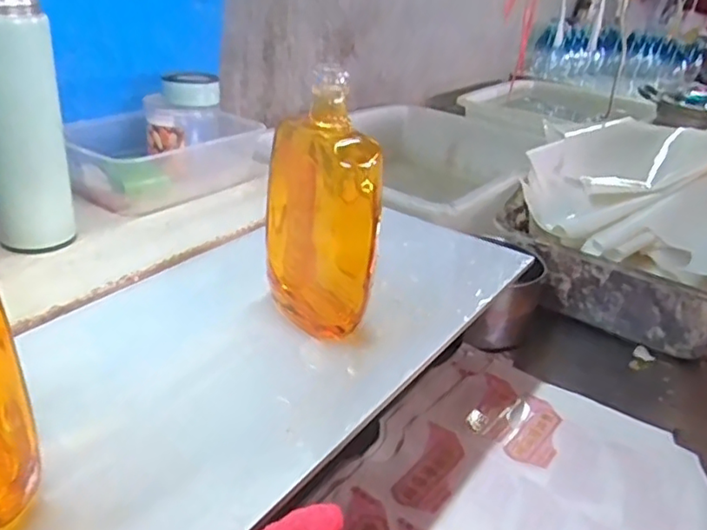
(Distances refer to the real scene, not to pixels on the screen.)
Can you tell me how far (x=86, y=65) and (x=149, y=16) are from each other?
3.79 inches

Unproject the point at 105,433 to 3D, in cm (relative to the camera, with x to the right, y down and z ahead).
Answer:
(-15.6, 10.6, 38.9)

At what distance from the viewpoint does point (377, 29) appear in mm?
1184

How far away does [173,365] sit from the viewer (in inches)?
17.48

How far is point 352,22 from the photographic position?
105.7cm

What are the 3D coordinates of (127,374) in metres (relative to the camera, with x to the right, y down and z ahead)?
(-0.158, 0.077, 0.431)

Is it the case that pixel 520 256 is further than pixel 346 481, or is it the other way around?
pixel 520 256

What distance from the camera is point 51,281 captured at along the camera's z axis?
520 mm

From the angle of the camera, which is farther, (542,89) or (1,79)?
(542,89)

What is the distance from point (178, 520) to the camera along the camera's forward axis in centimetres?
33.6

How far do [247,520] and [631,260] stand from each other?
26.25 inches

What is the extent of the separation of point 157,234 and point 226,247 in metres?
0.071

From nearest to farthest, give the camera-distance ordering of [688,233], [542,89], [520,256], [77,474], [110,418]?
1. [77,474]
2. [110,418]
3. [520,256]
4. [688,233]
5. [542,89]

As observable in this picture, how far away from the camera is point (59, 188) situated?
0.548 m

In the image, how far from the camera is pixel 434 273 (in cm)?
59.2

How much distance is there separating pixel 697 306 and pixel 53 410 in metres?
0.642

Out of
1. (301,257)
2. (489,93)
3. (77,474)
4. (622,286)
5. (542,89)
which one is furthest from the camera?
(542,89)

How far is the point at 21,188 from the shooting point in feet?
1.741

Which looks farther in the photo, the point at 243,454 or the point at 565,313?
the point at 565,313

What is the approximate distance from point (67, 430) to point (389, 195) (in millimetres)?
473

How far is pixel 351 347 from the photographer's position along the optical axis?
0.477 meters

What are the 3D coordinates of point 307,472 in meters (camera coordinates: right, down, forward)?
(-0.027, 0.121, 0.361)

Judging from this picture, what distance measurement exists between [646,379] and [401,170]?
706 mm
